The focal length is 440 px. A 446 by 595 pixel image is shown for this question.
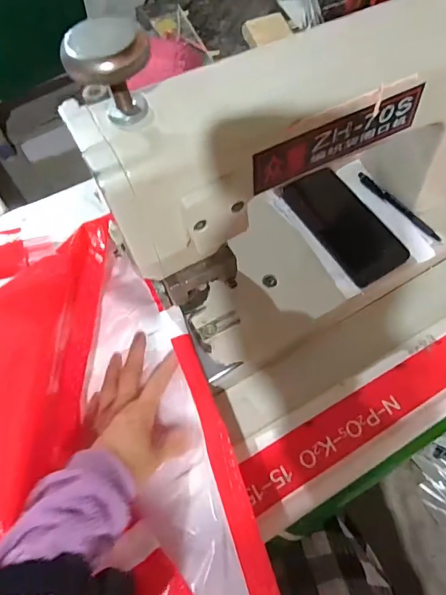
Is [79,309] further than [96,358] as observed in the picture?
No

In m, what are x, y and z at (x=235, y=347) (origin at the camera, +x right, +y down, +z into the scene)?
(0.016, 0.054, 0.479)

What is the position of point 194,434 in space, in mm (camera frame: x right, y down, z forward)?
(-26, 133, 435)

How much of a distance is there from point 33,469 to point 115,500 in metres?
0.092

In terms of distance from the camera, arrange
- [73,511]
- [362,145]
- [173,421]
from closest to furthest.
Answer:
[73,511] < [362,145] < [173,421]

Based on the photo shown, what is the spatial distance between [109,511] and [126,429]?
0.219 feet

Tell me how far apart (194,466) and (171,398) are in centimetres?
6.9

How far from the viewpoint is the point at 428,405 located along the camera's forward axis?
0.470 meters

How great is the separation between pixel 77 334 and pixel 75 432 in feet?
0.319

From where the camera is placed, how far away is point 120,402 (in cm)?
43.3

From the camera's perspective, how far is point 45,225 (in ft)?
2.037

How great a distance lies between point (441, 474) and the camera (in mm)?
1017

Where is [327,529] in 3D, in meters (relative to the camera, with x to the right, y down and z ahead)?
(0.129, 0.283, 0.537)

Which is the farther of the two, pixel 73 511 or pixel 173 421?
pixel 173 421

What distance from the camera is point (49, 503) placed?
32.6cm

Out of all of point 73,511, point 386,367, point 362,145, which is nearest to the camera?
point 73,511

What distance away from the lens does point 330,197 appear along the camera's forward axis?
59.8 cm

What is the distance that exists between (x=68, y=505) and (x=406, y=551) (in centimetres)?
91.7

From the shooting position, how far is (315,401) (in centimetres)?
49.1

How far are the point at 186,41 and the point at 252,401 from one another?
1.175 metres

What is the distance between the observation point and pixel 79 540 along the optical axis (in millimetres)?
314

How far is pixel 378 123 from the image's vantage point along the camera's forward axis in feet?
1.172

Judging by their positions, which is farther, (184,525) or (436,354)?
(436,354)
